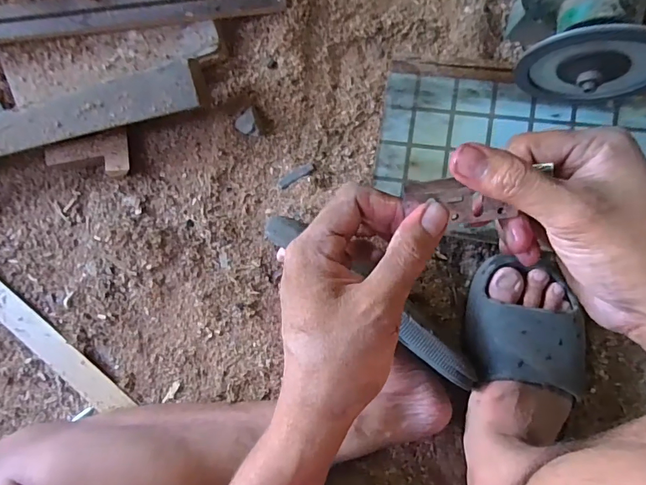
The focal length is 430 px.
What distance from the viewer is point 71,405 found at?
1.847ft

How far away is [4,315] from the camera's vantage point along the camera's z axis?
57.5 centimetres

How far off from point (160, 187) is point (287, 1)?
275 millimetres

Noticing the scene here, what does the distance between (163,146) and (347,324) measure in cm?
43.6

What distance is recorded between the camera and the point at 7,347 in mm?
575

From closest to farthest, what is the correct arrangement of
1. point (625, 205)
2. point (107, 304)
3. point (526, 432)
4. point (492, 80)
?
point (625, 205)
point (526, 432)
point (492, 80)
point (107, 304)

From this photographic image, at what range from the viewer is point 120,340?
1.846 ft

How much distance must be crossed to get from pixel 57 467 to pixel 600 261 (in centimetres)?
46.9

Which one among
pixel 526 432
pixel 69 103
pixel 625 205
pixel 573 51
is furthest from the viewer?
pixel 69 103

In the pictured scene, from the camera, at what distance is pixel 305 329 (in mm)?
225

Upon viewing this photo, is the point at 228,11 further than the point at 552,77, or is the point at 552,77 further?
the point at 228,11

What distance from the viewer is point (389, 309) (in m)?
0.218

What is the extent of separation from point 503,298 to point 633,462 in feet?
0.986

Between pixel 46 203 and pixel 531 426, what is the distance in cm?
64.4

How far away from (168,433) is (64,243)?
1.029 feet

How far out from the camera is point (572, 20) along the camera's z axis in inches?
14.44

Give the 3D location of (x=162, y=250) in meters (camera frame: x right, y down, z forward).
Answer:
(-0.205, 0.010, 0.551)

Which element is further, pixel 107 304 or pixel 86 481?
pixel 107 304

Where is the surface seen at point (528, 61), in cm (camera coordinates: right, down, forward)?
(18.4, -16.2, 38.5)

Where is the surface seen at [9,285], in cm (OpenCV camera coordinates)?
(-41.9, 5.8, 57.5)

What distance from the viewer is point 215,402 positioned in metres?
0.532

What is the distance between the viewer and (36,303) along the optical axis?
1.869ft

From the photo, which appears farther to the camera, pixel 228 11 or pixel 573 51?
pixel 228 11
